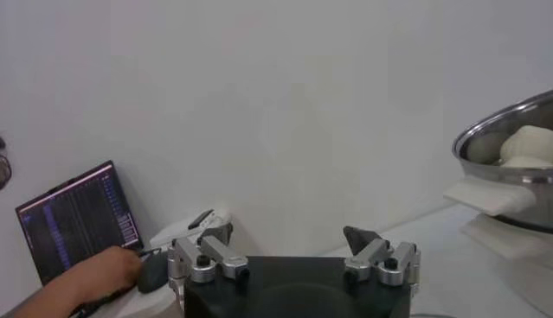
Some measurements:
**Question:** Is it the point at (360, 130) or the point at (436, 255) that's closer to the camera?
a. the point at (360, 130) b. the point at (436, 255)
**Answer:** b. the point at (436, 255)

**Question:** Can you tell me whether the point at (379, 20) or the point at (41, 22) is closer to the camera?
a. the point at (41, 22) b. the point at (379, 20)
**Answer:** b. the point at (379, 20)

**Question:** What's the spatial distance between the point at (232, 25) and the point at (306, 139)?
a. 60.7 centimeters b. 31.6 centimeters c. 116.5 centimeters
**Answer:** b. 31.6 centimeters

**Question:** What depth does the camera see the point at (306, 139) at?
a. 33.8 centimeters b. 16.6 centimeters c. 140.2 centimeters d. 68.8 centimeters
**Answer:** d. 68.8 centimeters

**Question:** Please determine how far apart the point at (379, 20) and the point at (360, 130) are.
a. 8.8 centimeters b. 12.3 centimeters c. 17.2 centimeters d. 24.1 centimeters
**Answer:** d. 24.1 centimeters

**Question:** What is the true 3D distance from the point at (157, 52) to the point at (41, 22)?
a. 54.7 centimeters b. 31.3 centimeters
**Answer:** b. 31.3 centimeters

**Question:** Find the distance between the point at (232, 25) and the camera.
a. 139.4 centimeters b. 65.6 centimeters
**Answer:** b. 65.6 centimeters

